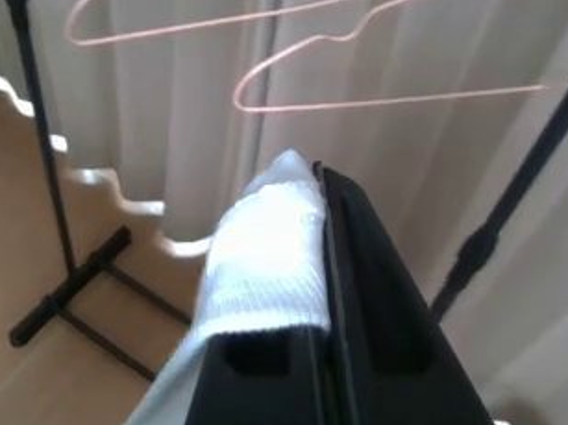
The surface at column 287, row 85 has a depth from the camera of 104 cm.
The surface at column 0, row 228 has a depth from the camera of 159 cm.
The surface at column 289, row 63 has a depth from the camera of 100 cm.
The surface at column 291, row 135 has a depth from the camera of 113 cm.
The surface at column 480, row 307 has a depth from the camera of 123 cm.
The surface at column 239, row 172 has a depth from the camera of 122 cm.
